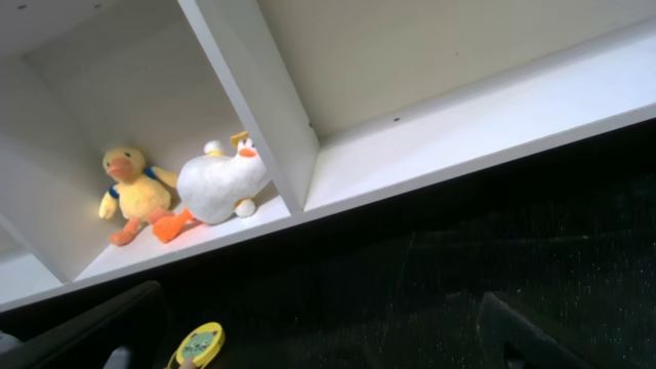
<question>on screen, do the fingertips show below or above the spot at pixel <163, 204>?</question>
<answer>below</answer>
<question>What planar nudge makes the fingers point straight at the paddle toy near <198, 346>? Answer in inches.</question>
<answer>5.2 inches to the left, 8.9 inches down</answer>
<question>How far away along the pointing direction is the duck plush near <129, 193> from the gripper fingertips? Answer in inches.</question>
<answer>about 12.6 inches</answer>
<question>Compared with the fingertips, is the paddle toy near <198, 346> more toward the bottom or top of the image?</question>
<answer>bottom</answer>
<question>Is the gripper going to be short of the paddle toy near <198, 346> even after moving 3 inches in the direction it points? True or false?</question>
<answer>true</answer>
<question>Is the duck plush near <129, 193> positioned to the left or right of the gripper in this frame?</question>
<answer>left</answer>
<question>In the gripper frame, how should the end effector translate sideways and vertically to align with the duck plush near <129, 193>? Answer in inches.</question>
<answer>10.8 inches to the left, 5.8 inches down</answer>
